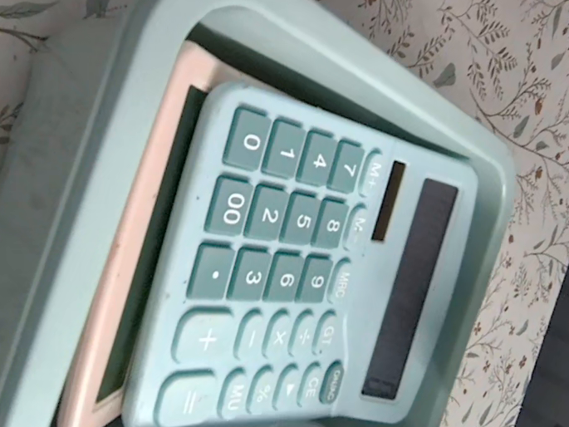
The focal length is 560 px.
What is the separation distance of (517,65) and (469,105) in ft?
0.253

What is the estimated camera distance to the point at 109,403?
18.2 cm

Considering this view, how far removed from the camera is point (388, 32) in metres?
0.402

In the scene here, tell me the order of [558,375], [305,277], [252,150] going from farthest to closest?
[558,375] > [305,277] > [252,150]

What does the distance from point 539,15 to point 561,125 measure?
5.40 inches

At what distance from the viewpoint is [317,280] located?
221mm

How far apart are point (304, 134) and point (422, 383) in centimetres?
14.8

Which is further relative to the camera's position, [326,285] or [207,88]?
[326,285]

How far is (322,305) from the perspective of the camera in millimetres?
230

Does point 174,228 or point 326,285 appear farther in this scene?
point 326,285

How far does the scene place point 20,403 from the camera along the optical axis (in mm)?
133

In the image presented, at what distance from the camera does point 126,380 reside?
7.46 inches

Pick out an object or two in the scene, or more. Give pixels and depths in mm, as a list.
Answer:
- teal calculator (279, 266): 206 mm

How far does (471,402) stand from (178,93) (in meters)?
0.581

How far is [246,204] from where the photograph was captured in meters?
0.188

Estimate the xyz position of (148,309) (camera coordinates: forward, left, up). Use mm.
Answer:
(183, 45, -29)

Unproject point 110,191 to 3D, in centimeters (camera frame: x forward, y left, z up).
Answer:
(13.4, 4.3, 0.5)

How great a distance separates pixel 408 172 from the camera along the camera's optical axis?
0.796 feet
